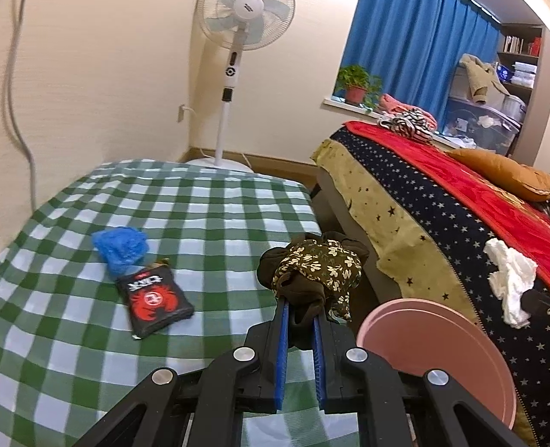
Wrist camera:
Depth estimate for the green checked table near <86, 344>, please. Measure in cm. 18.0 cm.
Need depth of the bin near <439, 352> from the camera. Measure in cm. 32.1 cm.
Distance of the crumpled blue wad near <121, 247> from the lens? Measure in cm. 25.4 cm.
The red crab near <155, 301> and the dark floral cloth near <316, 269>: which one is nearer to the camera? The dark floral cloth.
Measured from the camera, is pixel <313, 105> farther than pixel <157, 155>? Yes.
